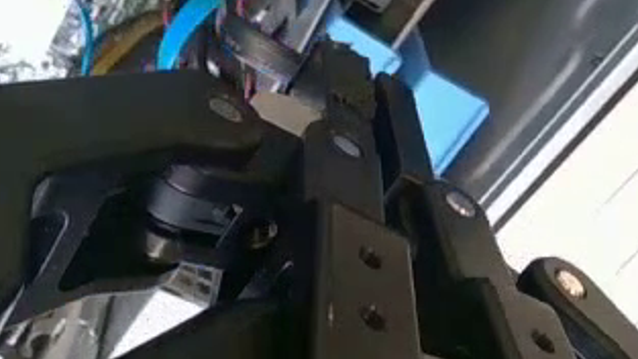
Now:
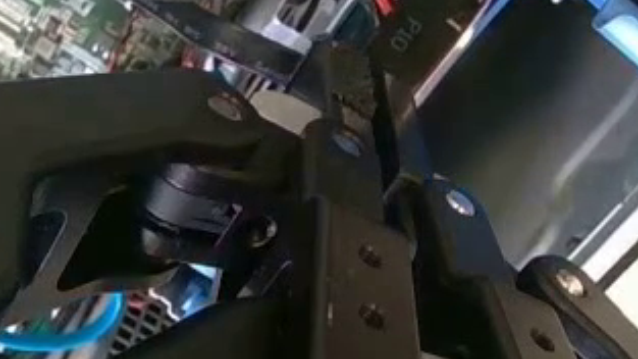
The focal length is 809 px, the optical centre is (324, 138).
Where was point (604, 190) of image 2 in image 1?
[621, 16]
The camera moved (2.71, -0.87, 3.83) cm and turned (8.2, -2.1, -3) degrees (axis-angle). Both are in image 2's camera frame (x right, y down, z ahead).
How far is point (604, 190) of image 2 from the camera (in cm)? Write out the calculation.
Same point in image 1: (621, 16)
Lens distortion: small
Corrected for the turn = (621, 16) rotated by (-8.2, 2.1, 3) degrees = (655, 148)
Disparity in x = 655 - 604 = 51 px
Pixels from centre = 655 - 324 = 331 px
Depth = (focal length * move right - pixels from centre * move ahead) / disparity = (809 * 2.71 - 331 * 3.83) / 51 = (2192.39 - 1267.73) / 51 = 924.66 / 51 = 18.1 cm
